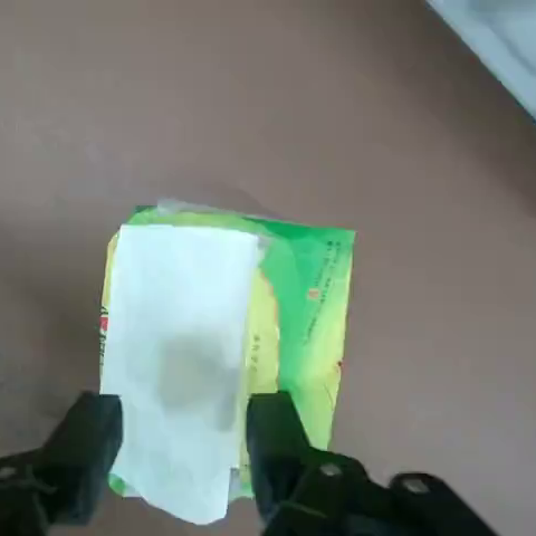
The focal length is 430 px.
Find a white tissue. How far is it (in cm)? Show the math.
Location: (182, 427)
Opposite edges: (161, 507), (189, 227)
Size in the image = sqrt((189 - 161)^2 + (507 - 227)^2) = 281 px
Physical size ≈ 11.2 cm
Distance from the camera = focal length * physical size / size in the image = 430 * 11.2 / 281 = 17.1 cm
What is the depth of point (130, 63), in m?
0.221
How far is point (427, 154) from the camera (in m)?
0.263
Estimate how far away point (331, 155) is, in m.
0.249
